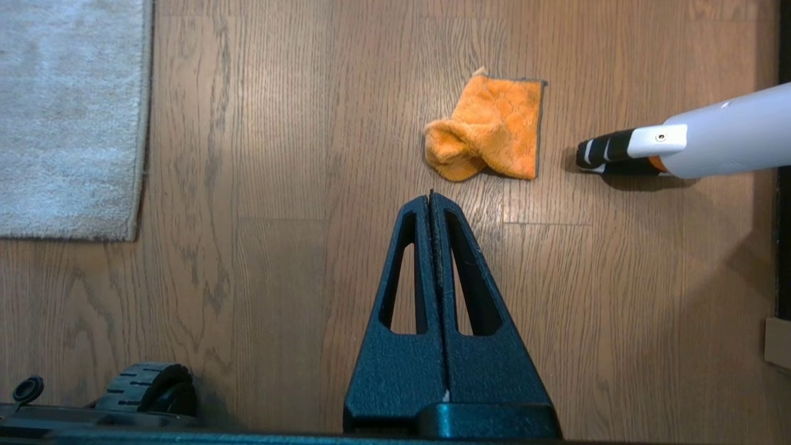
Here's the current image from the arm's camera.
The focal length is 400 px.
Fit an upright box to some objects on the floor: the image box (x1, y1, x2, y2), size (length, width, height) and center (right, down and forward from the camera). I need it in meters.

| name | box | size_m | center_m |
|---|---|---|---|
| orange cloth | [425, 69, 543, 181] | [0.160, 0.150, 0.066] | [0.123, -0.132, 0.540] |

